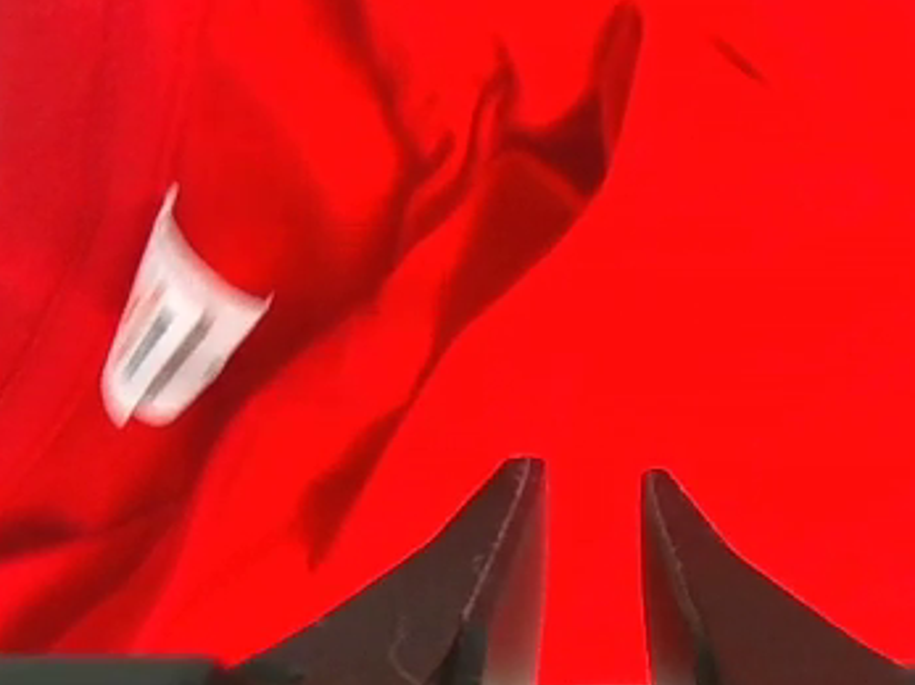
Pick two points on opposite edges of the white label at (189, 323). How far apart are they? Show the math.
Real span ≈ 1.6 cm
Opposite edges: (129, 301), (238, 342)
Span in the image = √((238 - 129)² + (342 - 301)²) = 116 px
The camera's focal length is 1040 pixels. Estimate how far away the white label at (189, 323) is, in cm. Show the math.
Distance from the camera = focal length · real span / span in the image = 1040 · 1.6 / 116 = 14.3 cm
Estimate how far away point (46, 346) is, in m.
0.158
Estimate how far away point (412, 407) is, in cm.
18.0
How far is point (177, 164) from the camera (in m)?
0.147
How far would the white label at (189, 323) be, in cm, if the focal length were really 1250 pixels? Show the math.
Distance from the camera = focal length · real span / span in the image = 1250 · 1.6 / 116 = 17.2 cm
